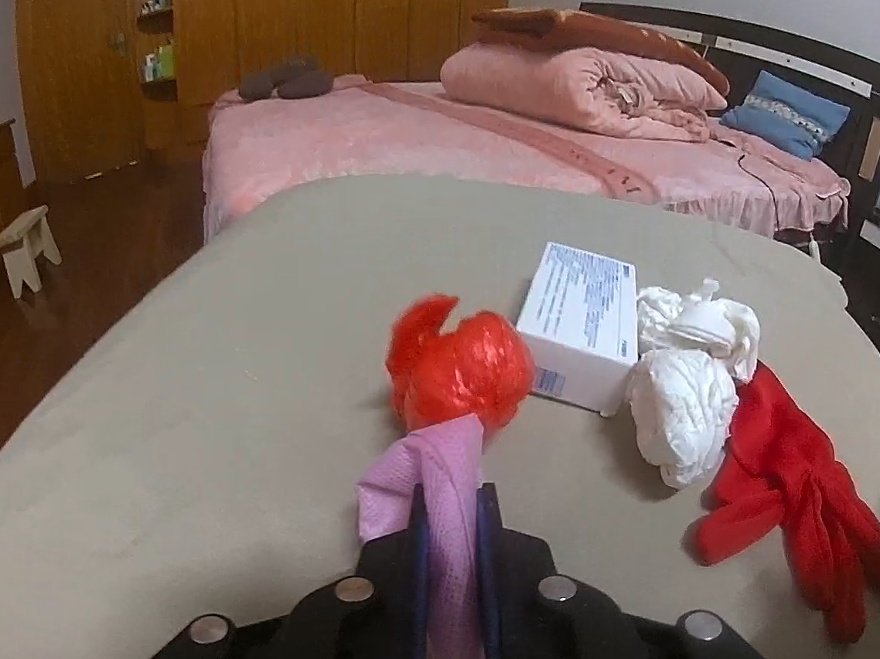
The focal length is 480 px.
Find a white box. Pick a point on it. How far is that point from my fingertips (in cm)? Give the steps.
Where the fingertips would meet: pixel (451, 499), depth ≈ 13.1 cm
White box: pixel (578, 314), depth ≈ 21.4 cm
Ahead = object depth - fingertip depth = 21.4 - 13.1 = 8.3 cm
Right of the fingertips ≈ 5.9 cm
Down from the fingertips ≈ -6.3 cm
Total distance = sqrt(ahead^2 + right^2 + down^2) = sqrt(8.3^2 + 5.9^2 + (-6.3)^2) = 12.0 cm
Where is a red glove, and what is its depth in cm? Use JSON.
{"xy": [781, 475], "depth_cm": 16.4}
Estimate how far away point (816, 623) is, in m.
0.12
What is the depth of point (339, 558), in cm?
14.9
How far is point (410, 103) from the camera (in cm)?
123.6
